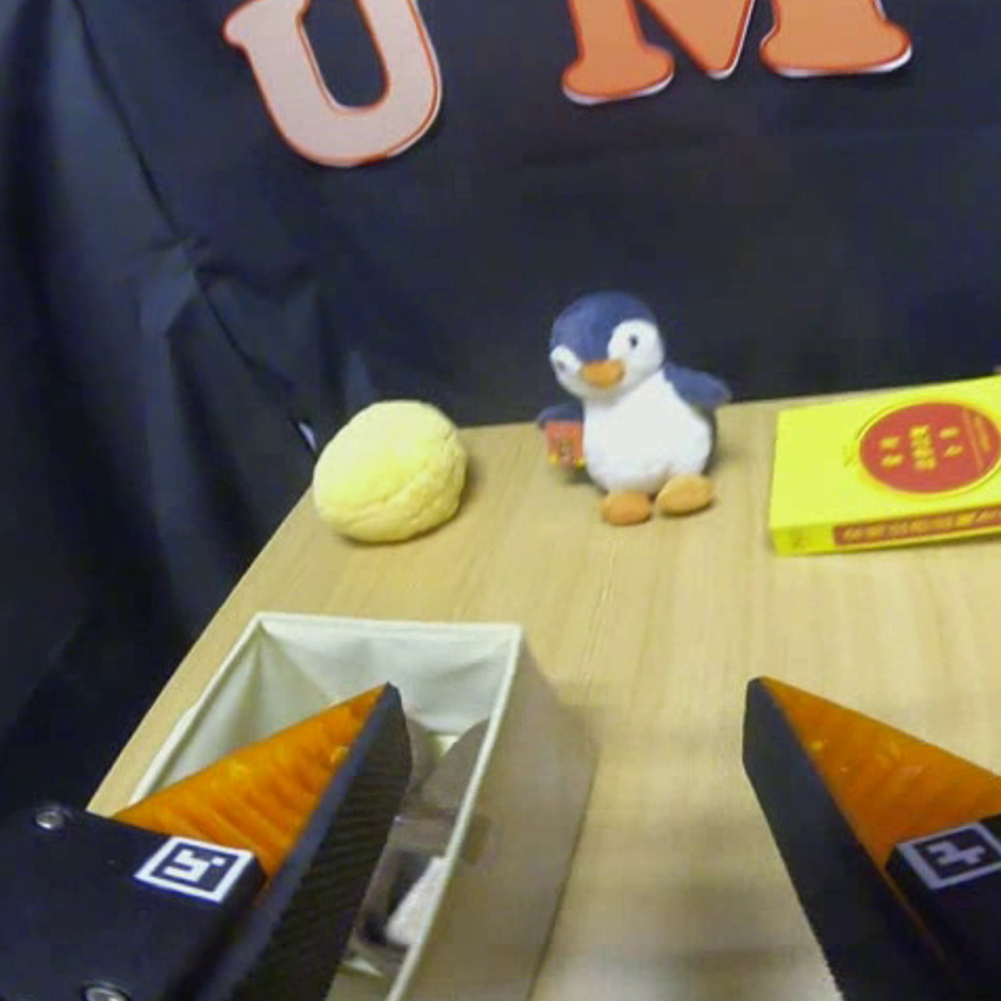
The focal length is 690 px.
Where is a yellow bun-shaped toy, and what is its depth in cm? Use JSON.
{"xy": [392, 465], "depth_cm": 63.0}
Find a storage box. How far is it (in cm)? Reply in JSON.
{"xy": [308, 659], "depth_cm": 38.7}
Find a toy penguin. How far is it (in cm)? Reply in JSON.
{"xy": [644, 402], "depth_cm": 58.7}
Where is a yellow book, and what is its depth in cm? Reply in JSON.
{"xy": [943, 459], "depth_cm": 50.0}
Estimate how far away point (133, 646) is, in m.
0.860
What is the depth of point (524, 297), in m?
0.844
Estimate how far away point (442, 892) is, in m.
0.196
